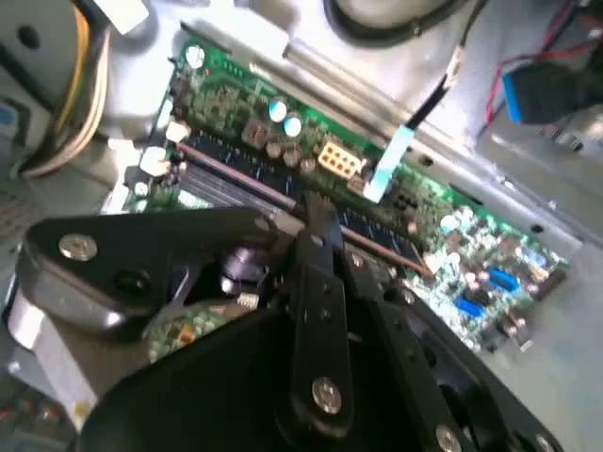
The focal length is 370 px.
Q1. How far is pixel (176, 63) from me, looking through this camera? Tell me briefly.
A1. Maybe 16.8 cm.

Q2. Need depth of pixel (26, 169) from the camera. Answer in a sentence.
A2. I'd estimate 17.5 cm.

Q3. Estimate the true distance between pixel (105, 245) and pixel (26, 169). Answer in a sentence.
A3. The distance is about 14.0 cm.

